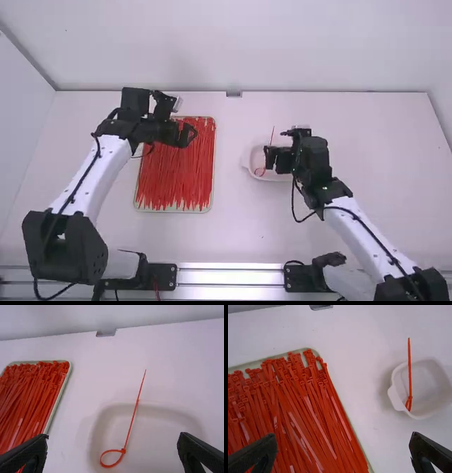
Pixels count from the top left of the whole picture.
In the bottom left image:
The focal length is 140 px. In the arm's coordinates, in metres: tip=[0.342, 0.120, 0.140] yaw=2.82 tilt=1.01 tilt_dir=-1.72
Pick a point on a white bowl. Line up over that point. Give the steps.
White bowl: pixel (165, 445)
Where the gripper would land: (139, 459)
Gap right in the picture ≈ 0.047 m
Gap up in the picture ≈ 0.021 m
Picture right, in the arm's axes = (cos(yaw), sin(yaw)) = (cos(2.82), sin(2.82)) = (-0.949, 0.316)
Picture up, in the arm's axes = (-sin(yaw), cos(yaw)) = (-0.316, -0.949)
Move = gap right × picture right + gap up × picture up = 0.047 × (-0.949, 0.316) + 0.021 × (-0.316, -0.949) = (-0.051, -0.005) m
New position = tip + move = (0.342, 0.120) + (-0.051, -0.005) = (0.291, 0.115) m
Length of the move = √((-0.051)² + (-0.005)²) = 0.051 m
Lined up already (within 0.02 m)? 0.051 ≥ 0.02, so no
